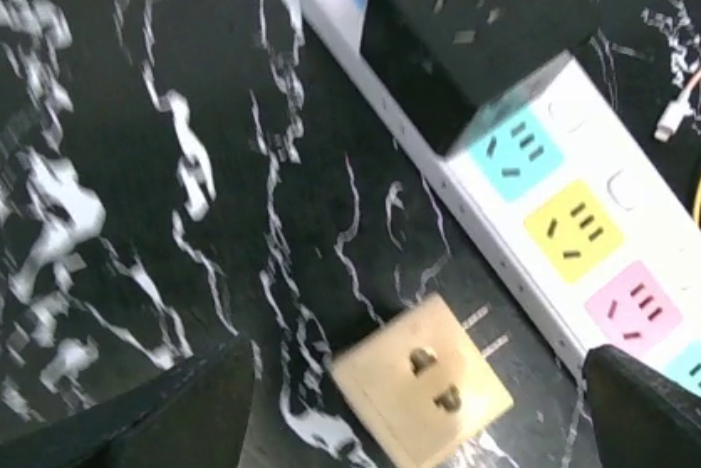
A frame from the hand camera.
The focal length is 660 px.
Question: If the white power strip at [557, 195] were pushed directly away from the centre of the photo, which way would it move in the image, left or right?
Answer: right

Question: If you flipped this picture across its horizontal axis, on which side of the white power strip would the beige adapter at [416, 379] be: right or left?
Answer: left

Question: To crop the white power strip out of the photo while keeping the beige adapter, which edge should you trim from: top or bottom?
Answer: top

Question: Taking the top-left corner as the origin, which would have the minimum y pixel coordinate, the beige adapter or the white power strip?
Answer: the white power strip

